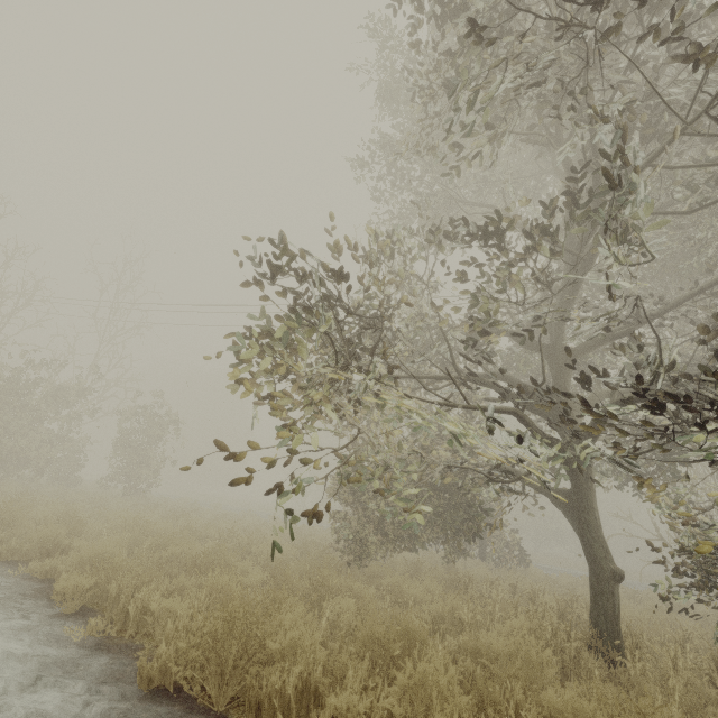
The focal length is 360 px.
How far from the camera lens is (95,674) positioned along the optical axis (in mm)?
3439

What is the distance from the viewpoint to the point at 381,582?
7375mm

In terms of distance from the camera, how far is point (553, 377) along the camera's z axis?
725cm

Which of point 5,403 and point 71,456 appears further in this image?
point 71,456

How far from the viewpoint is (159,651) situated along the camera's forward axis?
11.5 ft

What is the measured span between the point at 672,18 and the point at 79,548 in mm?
10251

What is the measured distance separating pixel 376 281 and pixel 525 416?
3009mm

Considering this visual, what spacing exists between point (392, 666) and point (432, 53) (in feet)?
29.6

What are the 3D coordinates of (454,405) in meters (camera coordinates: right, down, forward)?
(1.25, 0.61, 4.67)

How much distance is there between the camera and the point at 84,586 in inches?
196

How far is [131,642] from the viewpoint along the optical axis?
4.10 meters

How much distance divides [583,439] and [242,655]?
572 cm

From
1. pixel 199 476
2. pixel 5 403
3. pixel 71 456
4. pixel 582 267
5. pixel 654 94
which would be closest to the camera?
pixel 654 94

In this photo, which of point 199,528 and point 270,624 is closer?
point 270,624

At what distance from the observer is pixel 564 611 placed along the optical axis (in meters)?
6.64

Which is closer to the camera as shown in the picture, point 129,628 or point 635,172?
point 635,172

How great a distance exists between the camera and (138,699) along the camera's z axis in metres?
3.15

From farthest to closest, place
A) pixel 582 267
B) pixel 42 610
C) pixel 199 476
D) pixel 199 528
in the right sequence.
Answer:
pixel 199 476, pixel 199 528, pixel 582 267, pixel 42 610

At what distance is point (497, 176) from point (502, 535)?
44.5 feet

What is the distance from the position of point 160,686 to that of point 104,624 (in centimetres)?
152

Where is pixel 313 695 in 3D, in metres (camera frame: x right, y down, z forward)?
(-0.41, 3.03, 3.24)

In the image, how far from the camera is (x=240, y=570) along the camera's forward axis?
21.9 ft

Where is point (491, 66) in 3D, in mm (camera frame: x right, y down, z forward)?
(1167, -2565, 3150)
